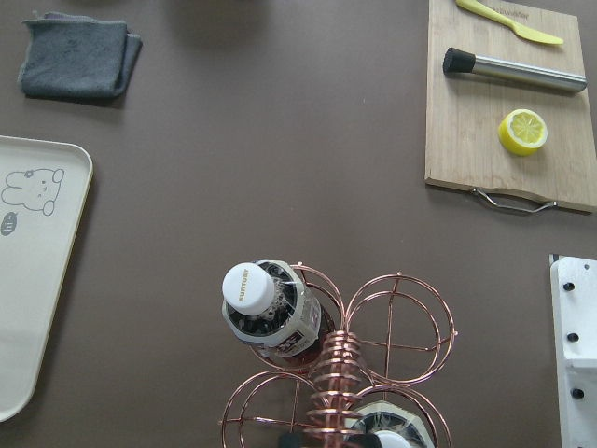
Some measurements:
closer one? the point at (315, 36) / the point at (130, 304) The point at (130, 304)
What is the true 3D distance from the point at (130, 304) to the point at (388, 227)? 0.317 m
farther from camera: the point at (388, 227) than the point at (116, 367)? Yes
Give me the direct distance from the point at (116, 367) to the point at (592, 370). 0.517 m
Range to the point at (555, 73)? 0.619 m
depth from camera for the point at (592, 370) 0.477 m
